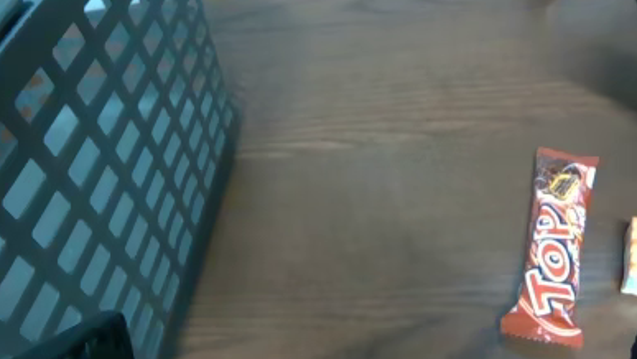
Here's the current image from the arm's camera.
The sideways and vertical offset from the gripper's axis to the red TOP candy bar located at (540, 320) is 4.4 inches to the right and 7.5 inches down.
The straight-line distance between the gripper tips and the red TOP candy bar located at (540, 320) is 11.9 inches.
